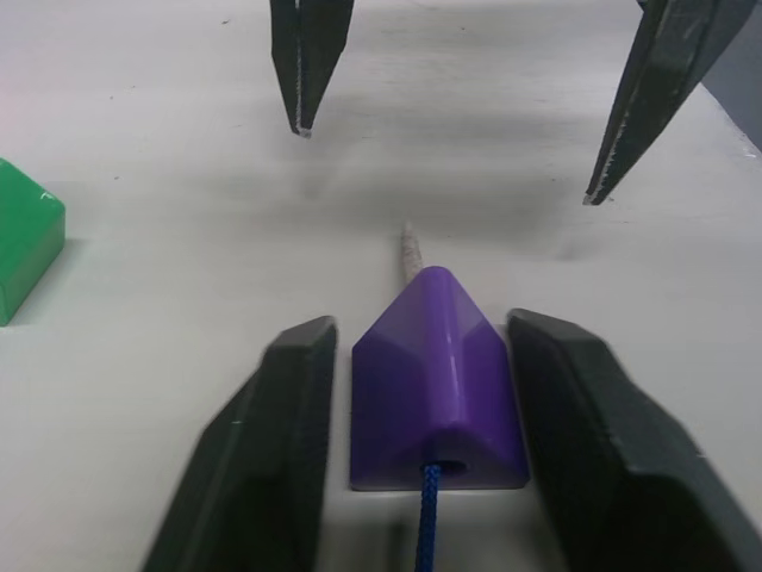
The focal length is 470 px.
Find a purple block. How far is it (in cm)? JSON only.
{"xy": [432, 386], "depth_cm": 7.2}
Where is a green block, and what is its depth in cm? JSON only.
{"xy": [32, 217], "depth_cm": 11.0}
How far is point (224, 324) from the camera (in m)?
0.109
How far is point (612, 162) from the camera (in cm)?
9.8
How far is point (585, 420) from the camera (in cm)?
6.5
